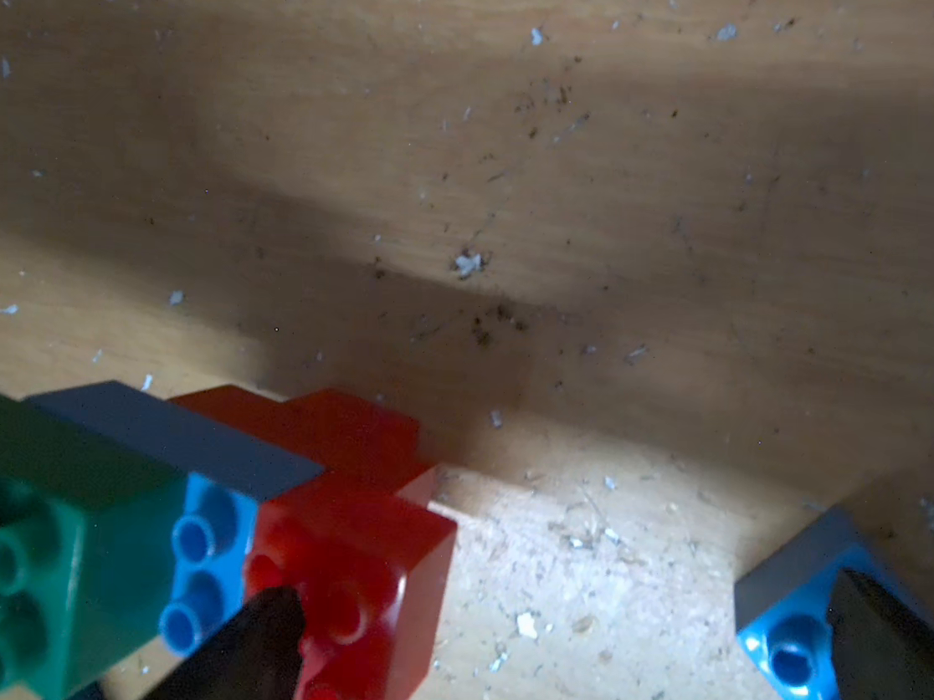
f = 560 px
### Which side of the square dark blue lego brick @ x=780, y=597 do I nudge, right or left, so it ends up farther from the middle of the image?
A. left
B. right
A

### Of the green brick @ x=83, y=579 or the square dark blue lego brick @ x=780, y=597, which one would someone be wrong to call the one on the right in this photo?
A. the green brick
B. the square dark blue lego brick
A

